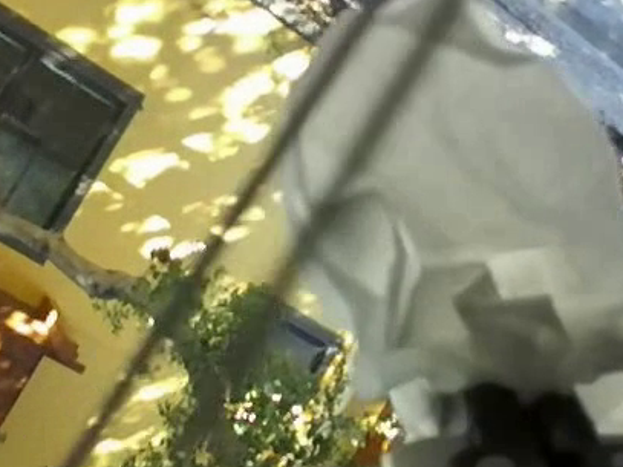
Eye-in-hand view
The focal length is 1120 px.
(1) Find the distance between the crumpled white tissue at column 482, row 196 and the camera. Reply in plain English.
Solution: It's about 5.8 inches away.
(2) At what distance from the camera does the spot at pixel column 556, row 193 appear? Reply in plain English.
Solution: 5.9 inches from the camera.
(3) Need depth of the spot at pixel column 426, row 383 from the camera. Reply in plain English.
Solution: Roughly 5.9 inches from the viewpoint.
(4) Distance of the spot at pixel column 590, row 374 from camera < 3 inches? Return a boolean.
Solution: false
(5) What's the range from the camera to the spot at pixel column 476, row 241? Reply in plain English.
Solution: Estimated at 5.8 inches.
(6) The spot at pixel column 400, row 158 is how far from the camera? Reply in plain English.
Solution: It's about 5.8 inches away.
